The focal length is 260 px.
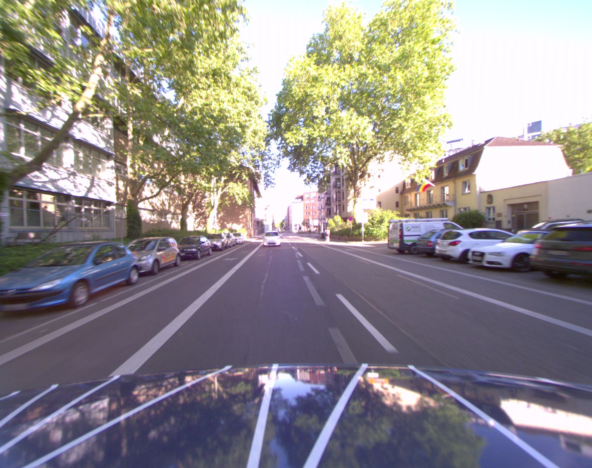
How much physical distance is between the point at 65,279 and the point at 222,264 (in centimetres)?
812

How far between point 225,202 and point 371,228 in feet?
83.7

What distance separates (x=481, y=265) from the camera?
10.3 metres

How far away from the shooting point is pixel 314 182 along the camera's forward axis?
48.2m

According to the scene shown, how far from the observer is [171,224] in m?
33.4

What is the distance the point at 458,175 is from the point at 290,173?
23.9 m

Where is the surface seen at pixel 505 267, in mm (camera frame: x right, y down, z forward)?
(6955, 1104, 9470)

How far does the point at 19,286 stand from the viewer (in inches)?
191

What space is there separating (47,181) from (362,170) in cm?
3093

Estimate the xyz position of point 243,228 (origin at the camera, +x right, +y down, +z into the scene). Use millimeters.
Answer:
(-8990, -953, 43328)

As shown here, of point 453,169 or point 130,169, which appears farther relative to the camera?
point 453,169

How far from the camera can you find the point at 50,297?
492 centimetres

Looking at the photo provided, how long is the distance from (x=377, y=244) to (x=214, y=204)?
23944mm

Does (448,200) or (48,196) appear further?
(448,200)

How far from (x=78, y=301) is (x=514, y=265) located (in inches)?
500

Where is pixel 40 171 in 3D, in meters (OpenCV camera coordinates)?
(-9.87, -2.42, 9.39)

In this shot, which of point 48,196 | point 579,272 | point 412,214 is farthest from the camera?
point 412,214

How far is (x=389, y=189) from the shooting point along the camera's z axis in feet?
164

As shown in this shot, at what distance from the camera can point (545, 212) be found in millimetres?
25262

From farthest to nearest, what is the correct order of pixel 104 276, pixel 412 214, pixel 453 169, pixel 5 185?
pixel 412 214
pixel 453 169
pixel 5 185
pixel 104 276

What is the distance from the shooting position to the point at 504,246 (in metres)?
10.3

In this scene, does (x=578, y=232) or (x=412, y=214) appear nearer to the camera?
(x=578, y=232)

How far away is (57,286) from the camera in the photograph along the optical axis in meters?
5.09
